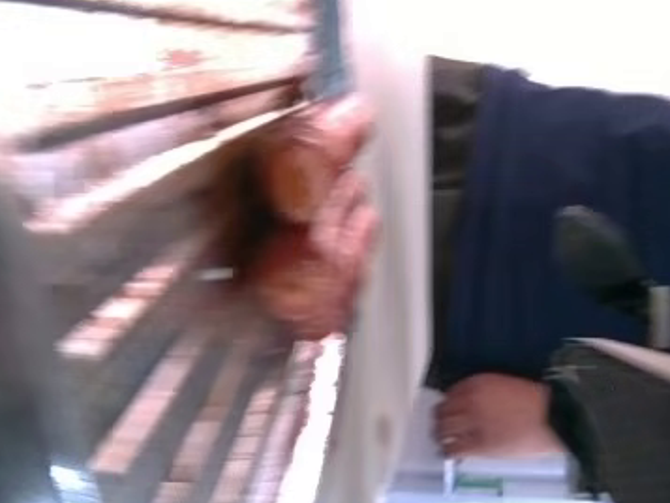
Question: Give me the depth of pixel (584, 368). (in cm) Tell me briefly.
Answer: Pixel (584, 368) lies at roughly 10.5 centimeters from the camera.

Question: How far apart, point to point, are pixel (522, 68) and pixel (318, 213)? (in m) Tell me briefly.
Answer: In the real scene, pixel (522, 68) and pixel (318, 213) are separated by 0.777 meters, point to point.

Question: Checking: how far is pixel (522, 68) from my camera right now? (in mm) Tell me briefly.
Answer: Pixel (522, 68) appears at a camera distance of 885 millimeters.

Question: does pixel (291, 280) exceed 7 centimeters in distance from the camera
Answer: yep

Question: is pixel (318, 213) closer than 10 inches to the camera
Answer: yep

